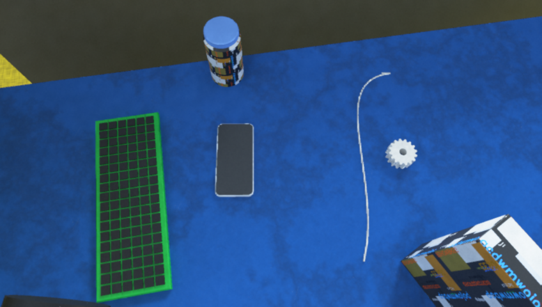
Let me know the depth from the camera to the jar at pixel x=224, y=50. Maybe 70.5 cm.
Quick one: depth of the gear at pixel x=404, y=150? About 76.2 cm from the camera.
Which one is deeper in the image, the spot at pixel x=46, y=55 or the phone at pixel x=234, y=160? The spot at pixel x=46, y=55 is more distant.
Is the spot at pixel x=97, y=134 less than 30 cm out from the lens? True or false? False
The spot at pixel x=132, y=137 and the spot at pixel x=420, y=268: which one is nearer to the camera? the spot at pixel x=420, y=268
